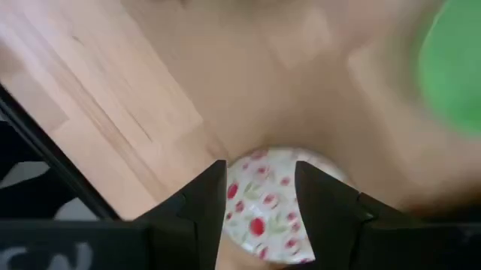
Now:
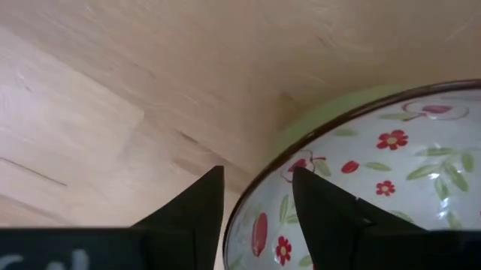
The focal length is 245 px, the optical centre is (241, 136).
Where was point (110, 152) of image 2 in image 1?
[174, 137]
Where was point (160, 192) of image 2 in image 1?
[188, 167]
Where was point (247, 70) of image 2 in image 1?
[253, 124]
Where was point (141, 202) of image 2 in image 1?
[176, 169]
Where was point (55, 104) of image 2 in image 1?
[162, 107]
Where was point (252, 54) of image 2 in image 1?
[258, 119]
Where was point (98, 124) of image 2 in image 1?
[177, 122]
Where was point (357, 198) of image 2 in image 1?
on the gripper
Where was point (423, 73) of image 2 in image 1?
[329, 154]
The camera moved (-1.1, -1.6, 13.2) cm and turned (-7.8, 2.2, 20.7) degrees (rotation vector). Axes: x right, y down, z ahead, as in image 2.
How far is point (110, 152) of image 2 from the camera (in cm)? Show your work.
Match in image 1: (174, 137)
Lens distortion: small
With the camera's turn undone = (174, 137) rotated by (7.8, -2.2, -20.7) degrees = (163, 130)
Shift in x = 163 − 110 = 53 px
Pixels from centre = 163 − 241 = -78 px
Depth = (focal length × move right − pixels from centre × move ahead) / shift = (245 × (-1.1) − (-78) × 13.2) / 53 = (-269.5 − (-1029.6)) / 53 = 760.1 / 53 = 14.3 cm
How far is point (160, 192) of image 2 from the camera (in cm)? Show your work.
Match in image 1: (188, 167)
Lens distortion: small
With the camera's turn undone = (188, 167) rotated by (7.8, -2.2, -20.7) degrees = (187, 153)
Shift in y = 153 − 192 = -39 px
Pixels from centre = 153 − 136 = 17 px
Depth = (focal length × move down − pixels from centre × move ahead) / shift = (245 × (-1.6) − 17 × 13.2) / (-39) = (-392 − 224.4) / (-39) = -616.4 / (-39) = 15.8 cm
